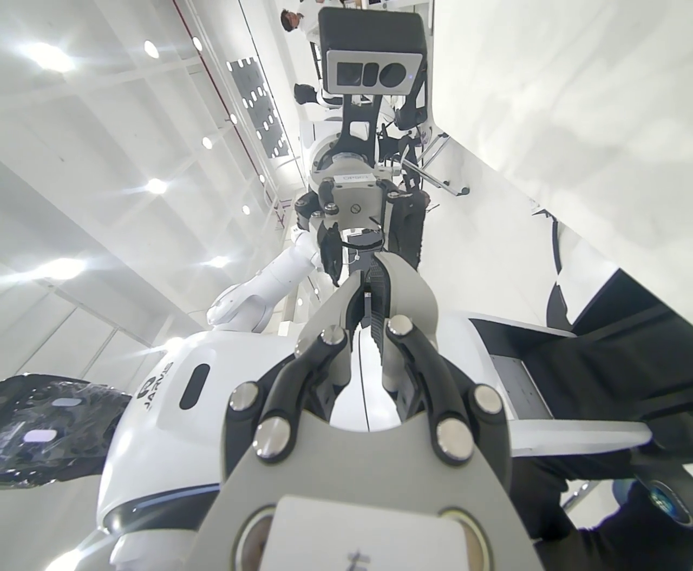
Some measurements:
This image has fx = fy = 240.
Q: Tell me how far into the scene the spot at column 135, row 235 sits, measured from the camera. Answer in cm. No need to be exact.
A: The estimated depth of the spot at column 135, row 235 from the camera is 418 centimeters.
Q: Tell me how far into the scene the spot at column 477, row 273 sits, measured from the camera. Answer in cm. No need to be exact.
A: The estimated depth of the spot at column 477, row 273 from the camera is 213 centimeters.
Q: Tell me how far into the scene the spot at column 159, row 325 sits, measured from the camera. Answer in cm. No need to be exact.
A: The estimated depth of the spot at column 159, row 325 from the camera is 469 centimeters.
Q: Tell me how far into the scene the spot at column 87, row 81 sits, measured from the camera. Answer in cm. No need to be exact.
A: The estimated depth of the spot at column 87, row 81 from the camera is 369 centimeters.
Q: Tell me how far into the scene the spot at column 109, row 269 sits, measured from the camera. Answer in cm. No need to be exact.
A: The estimated depth of the spot at column 109, row 269 from the camera is 396 centimeters.
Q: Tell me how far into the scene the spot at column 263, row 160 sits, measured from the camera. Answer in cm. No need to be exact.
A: The estimated depth of the spot at column 263, row 160 from the camera is 699 centimeters.
